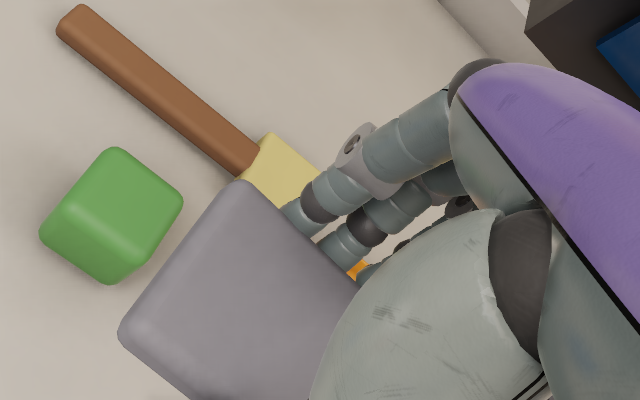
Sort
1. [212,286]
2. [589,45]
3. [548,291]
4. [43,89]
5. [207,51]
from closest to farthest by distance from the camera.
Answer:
[548,291] → [212,286] → [43,89] → [589,45] → [207,51]

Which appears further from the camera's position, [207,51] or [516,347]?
[207,51]

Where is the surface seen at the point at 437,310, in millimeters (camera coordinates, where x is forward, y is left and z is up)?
(82, -16, -15)

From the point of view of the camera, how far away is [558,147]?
87mm

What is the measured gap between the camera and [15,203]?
1.031ft

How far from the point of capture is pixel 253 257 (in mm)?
171

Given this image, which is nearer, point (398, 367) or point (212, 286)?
point (398, 367)

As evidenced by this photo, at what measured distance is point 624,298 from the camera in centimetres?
6.4

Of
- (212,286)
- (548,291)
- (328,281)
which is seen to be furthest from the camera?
(328,281)

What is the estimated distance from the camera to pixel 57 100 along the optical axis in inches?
13.78

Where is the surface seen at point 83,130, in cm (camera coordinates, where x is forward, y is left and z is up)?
(35.3, 13.7, 4.0)

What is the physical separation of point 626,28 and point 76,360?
349 mm

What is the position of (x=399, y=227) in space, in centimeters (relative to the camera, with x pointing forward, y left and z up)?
(18.6, -2.4, -0.8)

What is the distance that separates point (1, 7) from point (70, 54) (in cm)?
4.3

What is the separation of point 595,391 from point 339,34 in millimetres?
505

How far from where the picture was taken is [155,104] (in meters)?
0.376

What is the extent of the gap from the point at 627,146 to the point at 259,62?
40.5 centimetres

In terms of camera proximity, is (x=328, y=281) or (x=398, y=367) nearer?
(x=398, y=367)

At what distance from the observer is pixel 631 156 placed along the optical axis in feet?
0.258

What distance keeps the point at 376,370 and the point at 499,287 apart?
0.021 metres

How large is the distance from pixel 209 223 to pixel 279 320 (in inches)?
1.30

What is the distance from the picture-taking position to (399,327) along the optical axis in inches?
3.35

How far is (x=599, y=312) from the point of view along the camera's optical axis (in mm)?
66
